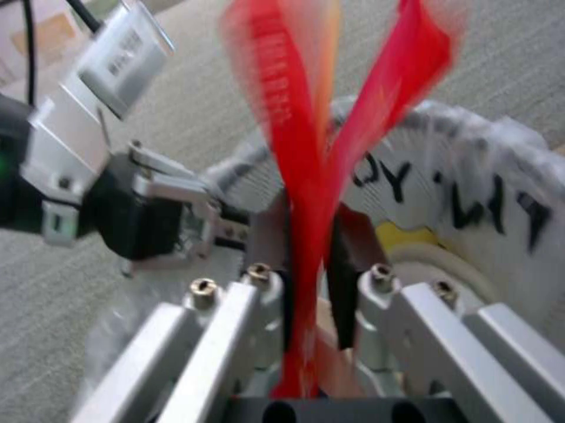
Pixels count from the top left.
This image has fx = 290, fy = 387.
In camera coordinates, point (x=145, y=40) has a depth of 13.8 cm.
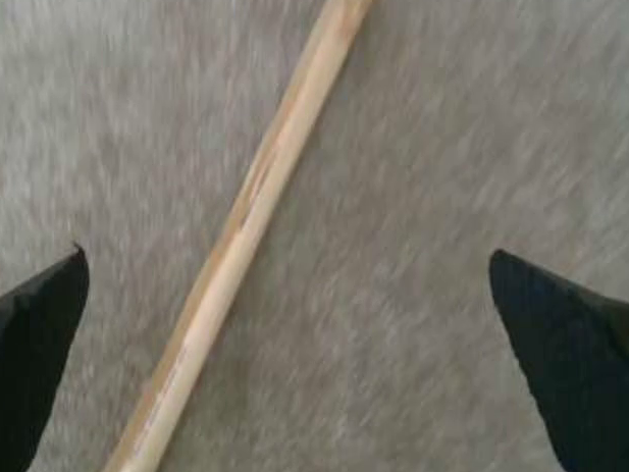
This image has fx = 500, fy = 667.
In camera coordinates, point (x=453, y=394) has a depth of 21.6 cm.
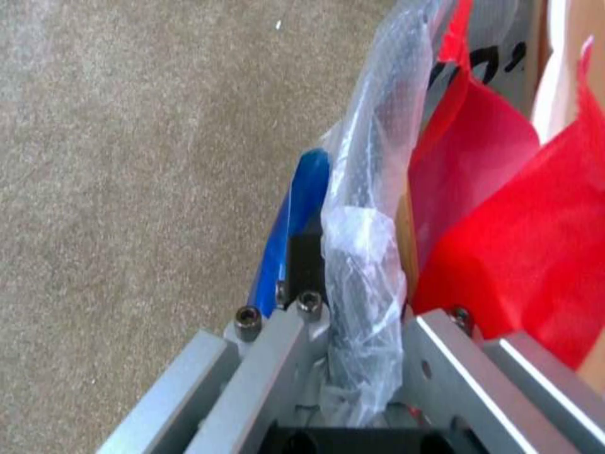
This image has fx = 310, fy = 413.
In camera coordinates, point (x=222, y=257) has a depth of 34.6 cm.
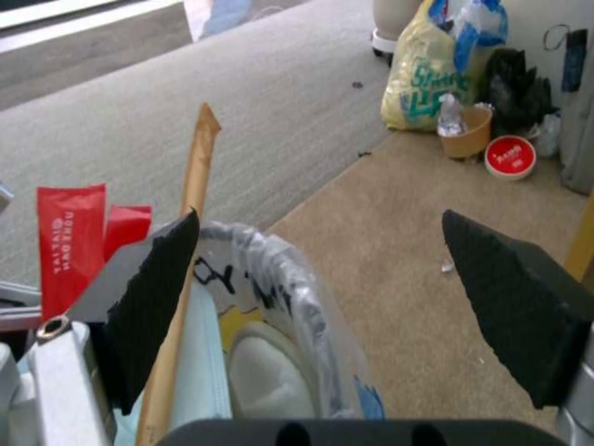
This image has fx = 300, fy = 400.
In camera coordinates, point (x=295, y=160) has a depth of 102.1 cm.
